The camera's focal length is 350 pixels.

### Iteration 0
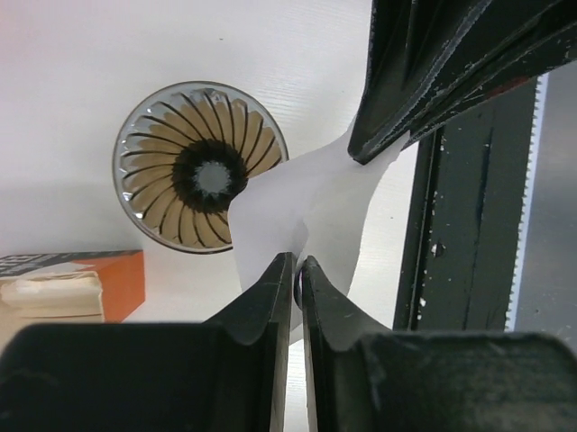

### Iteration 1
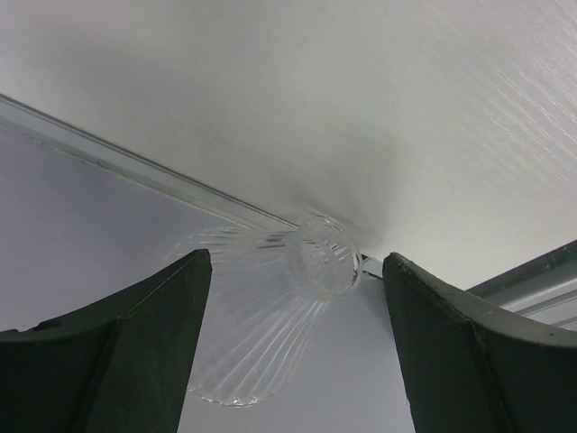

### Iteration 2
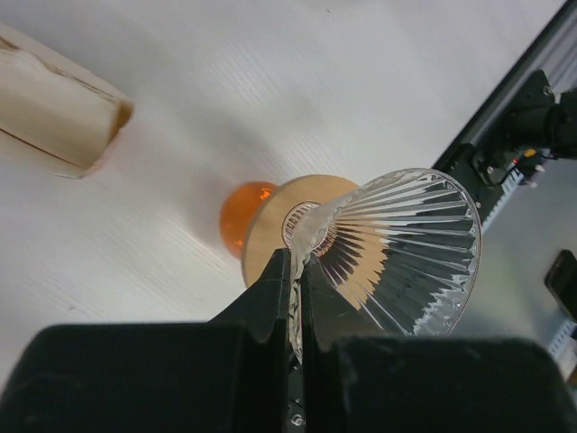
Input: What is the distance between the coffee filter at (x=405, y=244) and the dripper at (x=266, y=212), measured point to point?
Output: My estimate is 9.5 centimetres.
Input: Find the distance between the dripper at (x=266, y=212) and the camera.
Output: Estimated at 23.9 centimetres.
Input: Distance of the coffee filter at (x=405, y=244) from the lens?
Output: Close to 18.8 centimetres.
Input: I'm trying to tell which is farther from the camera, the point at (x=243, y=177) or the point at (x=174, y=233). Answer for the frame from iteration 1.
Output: That's the point at (x=174, y=233).
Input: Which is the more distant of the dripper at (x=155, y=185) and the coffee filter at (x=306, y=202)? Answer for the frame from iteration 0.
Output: That's the dripper.
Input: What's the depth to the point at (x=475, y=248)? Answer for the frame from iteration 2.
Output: I'd say 17.5 centimetres.
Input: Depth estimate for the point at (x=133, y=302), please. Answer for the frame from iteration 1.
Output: 9.0 centimetres.
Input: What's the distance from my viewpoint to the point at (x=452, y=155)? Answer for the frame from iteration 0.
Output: Depth: 41.7 centimetres.
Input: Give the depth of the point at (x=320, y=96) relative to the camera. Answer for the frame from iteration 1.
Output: I'd say 10.3 centimetres.
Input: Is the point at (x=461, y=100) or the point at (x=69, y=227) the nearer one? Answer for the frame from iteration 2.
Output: The point at (x=69, y=227) is the nearer one.
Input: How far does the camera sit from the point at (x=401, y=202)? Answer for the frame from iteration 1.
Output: Estimated at 13.5 centimetres.
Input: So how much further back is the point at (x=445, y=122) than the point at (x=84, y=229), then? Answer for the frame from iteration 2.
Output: The point at (x=445, y=122) is 16.8 centimetres farther back.
